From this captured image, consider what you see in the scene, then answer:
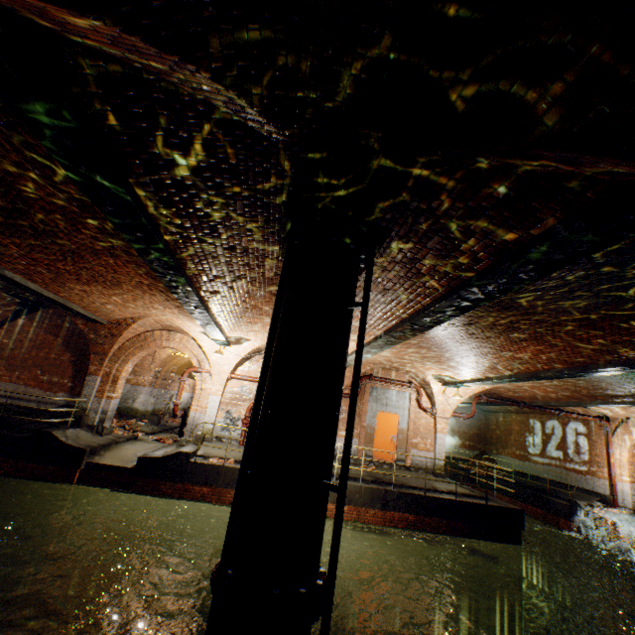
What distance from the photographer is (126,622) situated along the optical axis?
30.9ft

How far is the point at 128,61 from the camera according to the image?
7.72 ft

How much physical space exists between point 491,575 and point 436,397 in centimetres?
656

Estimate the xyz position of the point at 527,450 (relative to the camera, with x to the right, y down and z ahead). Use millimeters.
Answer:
(13911, 8846, 21047)

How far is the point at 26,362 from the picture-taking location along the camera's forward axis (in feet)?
43.1

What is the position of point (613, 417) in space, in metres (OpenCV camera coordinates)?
(15.13, 5.09, 16.22)

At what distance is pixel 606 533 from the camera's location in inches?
532

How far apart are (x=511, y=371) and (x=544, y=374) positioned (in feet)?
3.57

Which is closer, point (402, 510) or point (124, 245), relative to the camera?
point (124, 245)

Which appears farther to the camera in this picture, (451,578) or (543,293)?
(451,578)

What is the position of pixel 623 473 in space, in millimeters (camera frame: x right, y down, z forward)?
(14800, 7556, 15352)

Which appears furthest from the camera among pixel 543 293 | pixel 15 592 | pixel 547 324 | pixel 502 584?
pixel 502 584

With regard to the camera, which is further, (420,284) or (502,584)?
(502,584)

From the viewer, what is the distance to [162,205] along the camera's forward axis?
407cm

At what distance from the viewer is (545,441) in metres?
19.9

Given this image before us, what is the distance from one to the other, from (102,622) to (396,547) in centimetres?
937

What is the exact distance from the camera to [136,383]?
1823cm

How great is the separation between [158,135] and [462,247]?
358 centimetres

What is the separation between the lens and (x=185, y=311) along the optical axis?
31.1ft

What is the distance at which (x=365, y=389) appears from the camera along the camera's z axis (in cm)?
1474

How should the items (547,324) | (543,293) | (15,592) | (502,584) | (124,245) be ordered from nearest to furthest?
(543,293), (124,245), (547,324), (15,592), (502,584)

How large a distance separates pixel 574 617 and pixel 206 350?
19.8m

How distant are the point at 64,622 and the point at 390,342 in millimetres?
12279
